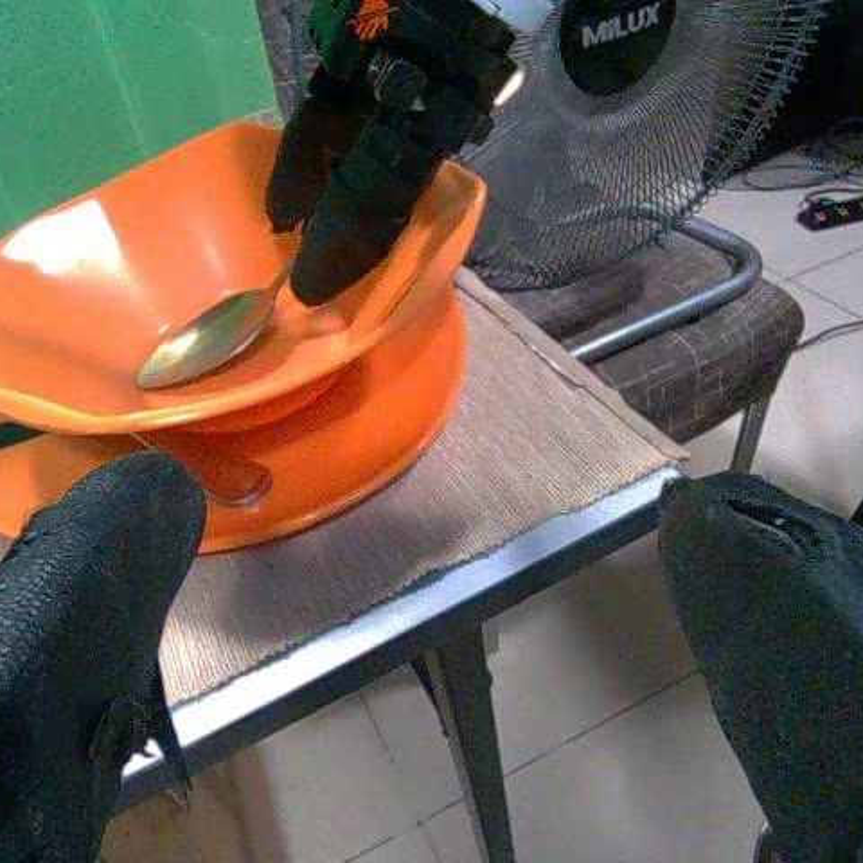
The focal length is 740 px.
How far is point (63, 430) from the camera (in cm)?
19.0
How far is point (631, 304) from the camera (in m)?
0.69
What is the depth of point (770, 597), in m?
0.07
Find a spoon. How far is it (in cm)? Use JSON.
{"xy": [198, 349], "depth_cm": 28.8}
